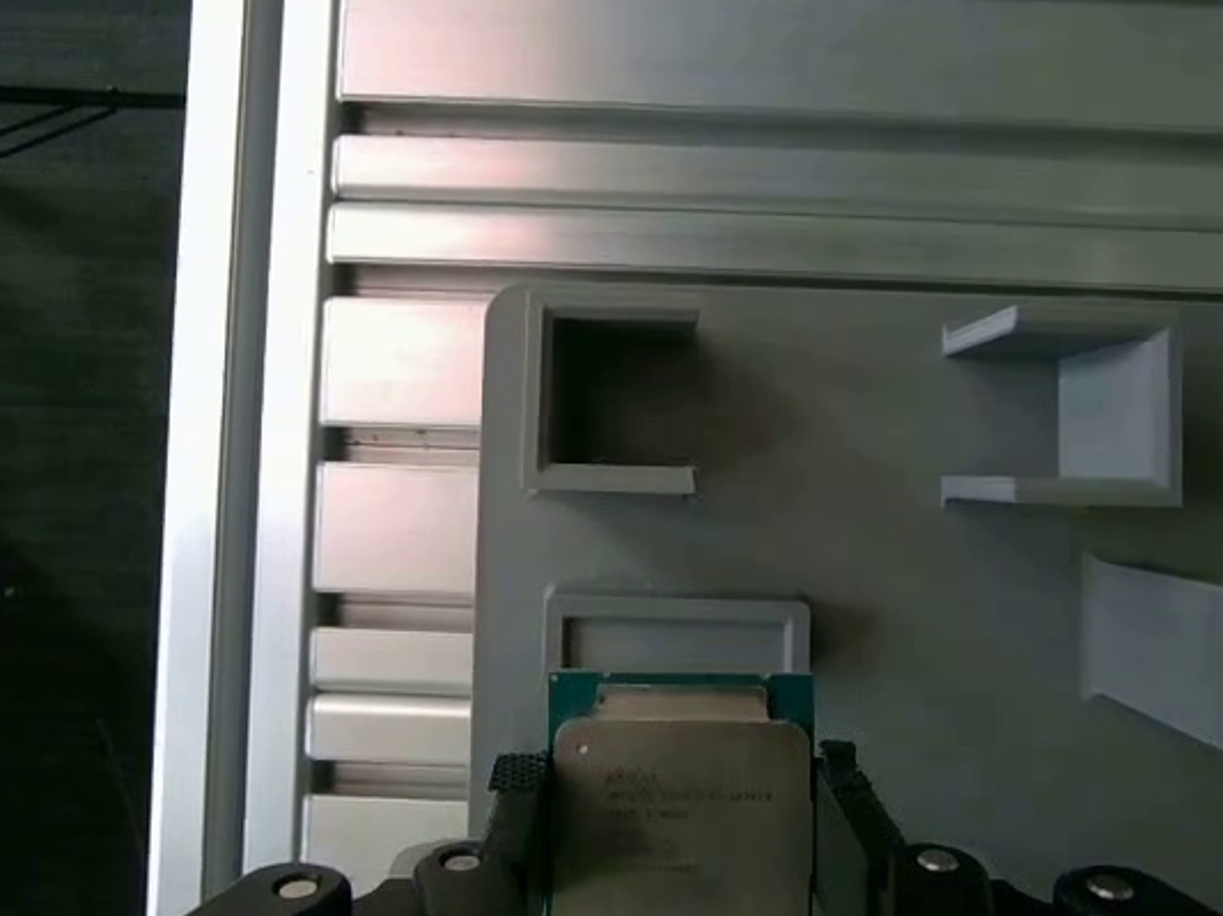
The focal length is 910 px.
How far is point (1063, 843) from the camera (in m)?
0.21
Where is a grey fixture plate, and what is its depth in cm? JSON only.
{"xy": [820, 409], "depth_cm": 21.3}
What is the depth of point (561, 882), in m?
0.14
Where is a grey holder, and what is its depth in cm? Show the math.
Position in the image: (1116, 359)
Endpoints: (1061, 306), (1061, 506)
Span in the image = 506 − 306 = 200 px
Real span ≈ 3.9 cm
Distance = focal length × real span ÷ span in the image = 910 × 3.9 ÷ 200 = 17.7 cm
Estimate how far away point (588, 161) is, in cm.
22.3
